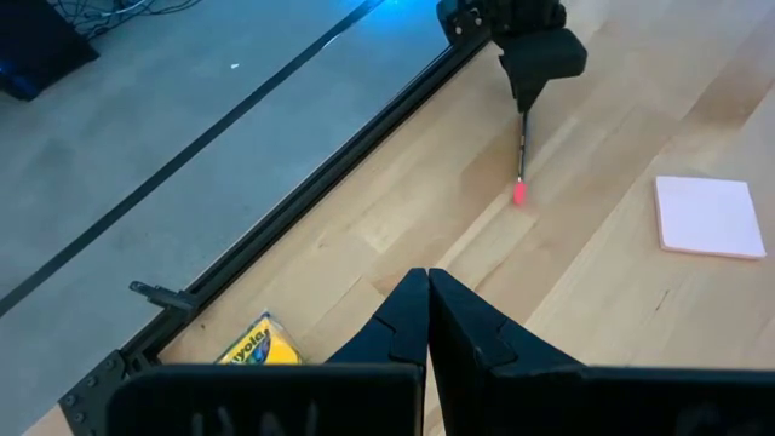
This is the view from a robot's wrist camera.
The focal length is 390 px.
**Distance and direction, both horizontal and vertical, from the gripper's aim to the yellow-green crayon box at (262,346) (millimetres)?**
121 mm to the left / 159 mm down.

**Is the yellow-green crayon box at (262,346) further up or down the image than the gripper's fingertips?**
Down.

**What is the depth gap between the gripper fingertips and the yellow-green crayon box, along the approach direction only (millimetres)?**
~181 mm.

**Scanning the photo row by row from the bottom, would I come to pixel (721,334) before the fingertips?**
Yes.

